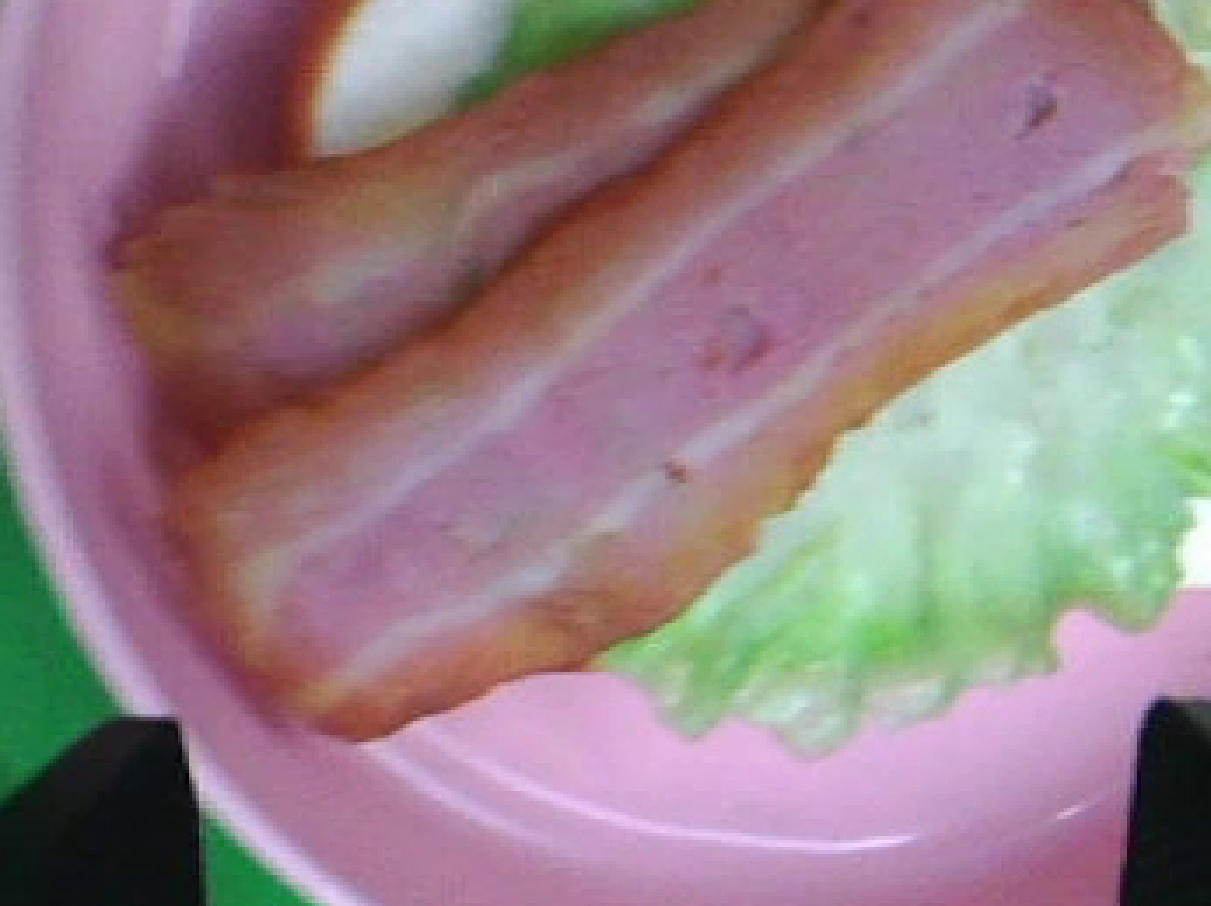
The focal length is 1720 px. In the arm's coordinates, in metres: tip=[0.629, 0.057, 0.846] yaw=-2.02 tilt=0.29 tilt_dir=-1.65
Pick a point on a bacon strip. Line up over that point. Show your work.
Bacon strip: pixel (281, 281)
Going straight down, the gripper lands at: (455, 482)
Error right in the picture ≈ -0.018 m
Error up in the picture ≈ 0.023 m
Picture right, in the arm's axes = (cos(yaw), sin(yaw)) = (cos(-2.02), sin(-2.02)) = (-0.434, -0.901)
Picture up, in the arm's axes = (-sin(yaw), cos(yaw)) = (0.901, -0.434)
Move = error right × picture right + error up × picture up = -0.018 × (-0.434, -0.901) + 0.023 × (0.901, -0.434) = (0.029, 0.006) m
New position = tip + move = (0.629, 0.057) + (0.029, 0.006) = (0.658, 0.063) m
Length of the move = √(0.029² + 0.006²) = 0.030 m
Lined up before the move (within 0.02 m)? 0.030 ≥ 0.02, so no
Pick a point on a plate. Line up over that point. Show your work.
Plate: pixel (600, 872)
Going straight down, the gripper lands at: (455, 482)
Error right in the picture ≈ 0.022 m
Error up in the picture ≈ -0.062 m
Picture right, in the arm's axes = (cos(yaw), sin(yaw)) = (cos(-2.02), sin(-2.02)) = (-0.434, -0.901)
Picture up, in the arm's axes = (-sin(yaw), cos(yaw)) = (0.901, -0.434)
Move = error right × picture right + error up × picture up = 0.022 × (-0.434, -0.901) + (-0.062) × (0.901, -0.434) = (-0.065, 0.007) m
New position = tip + move = (0.629, 0.057) + (-0.065, 0.007) = (0.564, 0.064) m
Length of the move = √((-0.065)² + 0.007²) = 0.065 m
Lined up before the move (within 0.02 m)? 0.065 ≥ 0.02, so no
